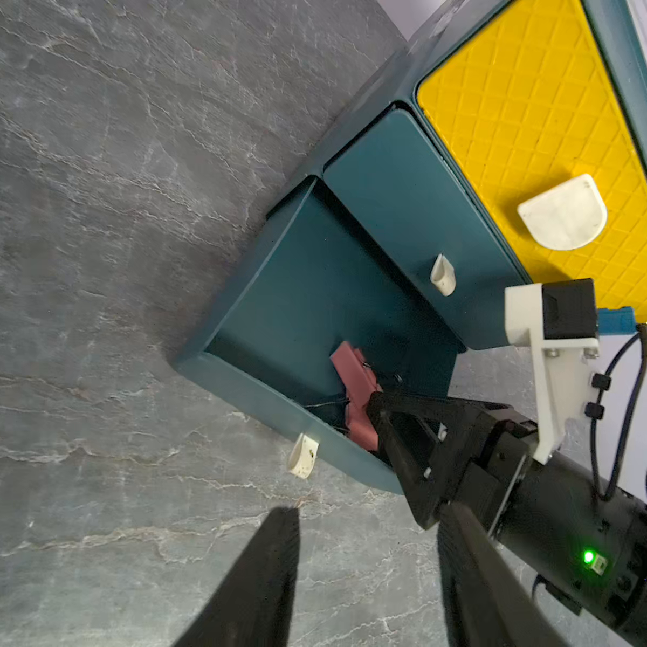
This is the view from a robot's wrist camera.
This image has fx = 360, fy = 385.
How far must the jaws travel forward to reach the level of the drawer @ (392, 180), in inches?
Close to 6.2 in.
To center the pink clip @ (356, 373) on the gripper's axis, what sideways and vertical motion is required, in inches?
Move 0.2 in left and 3.1 in down.
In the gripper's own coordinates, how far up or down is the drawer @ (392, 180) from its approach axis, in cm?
It's 6.0 cm up.
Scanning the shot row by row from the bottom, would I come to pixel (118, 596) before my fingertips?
Yes.
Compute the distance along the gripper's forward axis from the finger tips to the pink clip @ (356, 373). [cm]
17.7 cm from the fingertips.
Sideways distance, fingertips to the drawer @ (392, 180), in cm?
Approximately 1.7 cm right.
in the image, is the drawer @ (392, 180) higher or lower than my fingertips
The drawer @ (392, 180) is higher in the image.
